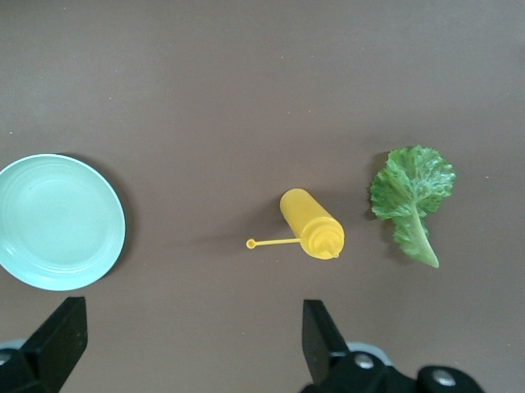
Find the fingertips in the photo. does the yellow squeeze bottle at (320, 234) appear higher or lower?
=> The yellow squeeze bottle at (320, 234) is higher in the photo.
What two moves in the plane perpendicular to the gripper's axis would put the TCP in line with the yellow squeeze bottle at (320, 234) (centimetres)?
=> Go 11.6 cm right and 3.0 cm down.
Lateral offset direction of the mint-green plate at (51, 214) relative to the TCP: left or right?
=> For the mint-green plate at (51, 214), it's left.
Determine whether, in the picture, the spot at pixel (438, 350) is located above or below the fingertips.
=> In the picture, the spot at pixel (438, 350) is below the fingertips.
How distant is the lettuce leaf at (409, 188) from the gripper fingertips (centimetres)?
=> Around 43.8 cm, I'd say.
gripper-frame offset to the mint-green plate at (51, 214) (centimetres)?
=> It's 23.0 cm left, 4.1 cm down and 36.2 cm forward in the gripper's frame.
